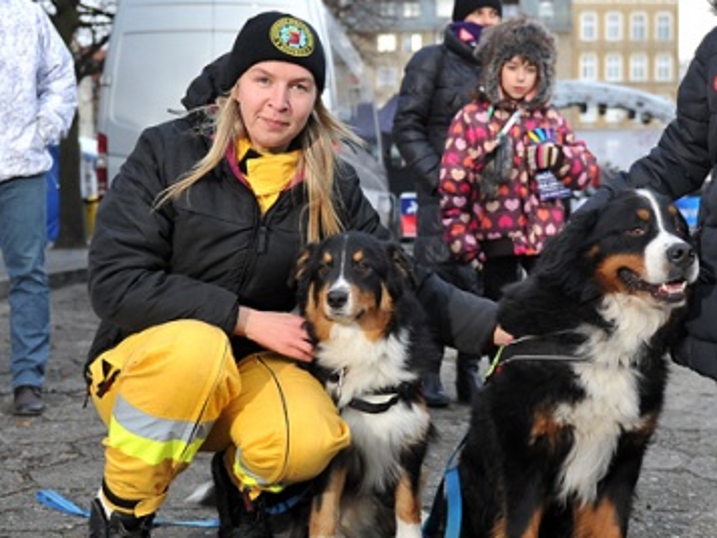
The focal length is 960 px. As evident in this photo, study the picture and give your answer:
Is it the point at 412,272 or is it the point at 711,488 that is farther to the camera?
the point at 711,488

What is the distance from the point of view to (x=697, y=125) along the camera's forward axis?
2774 millimetres

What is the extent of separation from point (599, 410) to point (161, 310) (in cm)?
125

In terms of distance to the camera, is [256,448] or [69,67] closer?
[256,448]

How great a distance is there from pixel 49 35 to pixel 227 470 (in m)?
3.05

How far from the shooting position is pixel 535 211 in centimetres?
452

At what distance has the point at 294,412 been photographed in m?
2.75

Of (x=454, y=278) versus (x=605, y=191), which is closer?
(x=605, y=191)

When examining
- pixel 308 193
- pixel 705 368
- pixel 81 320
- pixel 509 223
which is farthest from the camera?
pixel 81 320

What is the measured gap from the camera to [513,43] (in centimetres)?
433

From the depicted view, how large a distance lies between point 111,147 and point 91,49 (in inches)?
280

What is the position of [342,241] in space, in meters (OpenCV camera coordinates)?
(-0.05, -0.08, 2.98)

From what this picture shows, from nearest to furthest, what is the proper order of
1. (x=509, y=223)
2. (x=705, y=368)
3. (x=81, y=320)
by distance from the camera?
1. (x=705, y=368)
2. (x=509, y=223)
3. (x=81, y=320)

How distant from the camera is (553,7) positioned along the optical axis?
228 ft

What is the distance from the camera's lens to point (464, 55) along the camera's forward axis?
5093mm

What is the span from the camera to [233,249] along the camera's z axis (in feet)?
9.72

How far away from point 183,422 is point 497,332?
37.0 inches

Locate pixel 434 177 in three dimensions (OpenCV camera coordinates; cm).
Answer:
(39, -47, 491)

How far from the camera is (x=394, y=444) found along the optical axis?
9.80 feet

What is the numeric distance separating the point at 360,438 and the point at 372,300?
429 millimetres

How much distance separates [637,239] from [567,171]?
1.84m

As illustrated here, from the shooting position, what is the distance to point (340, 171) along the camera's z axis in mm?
3225

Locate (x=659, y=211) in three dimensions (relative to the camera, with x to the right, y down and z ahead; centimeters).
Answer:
(86, -16, 265)
